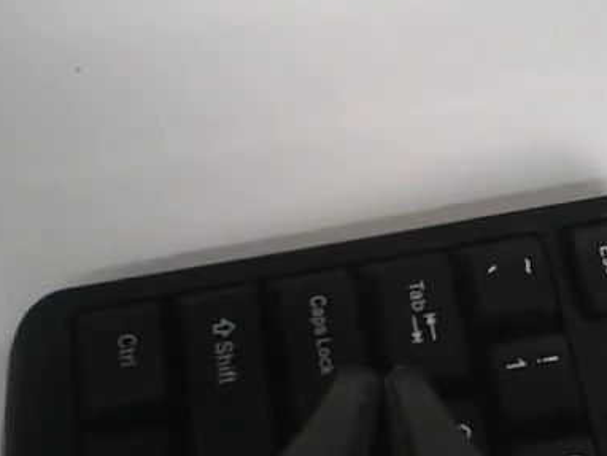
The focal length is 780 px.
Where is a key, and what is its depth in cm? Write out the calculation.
Pixel: (119, 342)
Edge pixels: (116, 309), (124, 406)
Size in the image = sqrt((124 - 116)^2 + (406 - 309)^2) = 97 px
Physical size ≈ 1.9 cm
Depth = focal length * physical size / size in the image = 780 * 1.9 / 97 = 15.3 cm
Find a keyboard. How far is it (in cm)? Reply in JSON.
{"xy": [564, 326], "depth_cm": 15.0}
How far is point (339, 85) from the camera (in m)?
0.189
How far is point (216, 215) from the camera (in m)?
0.179
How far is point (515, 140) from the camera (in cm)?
18.3
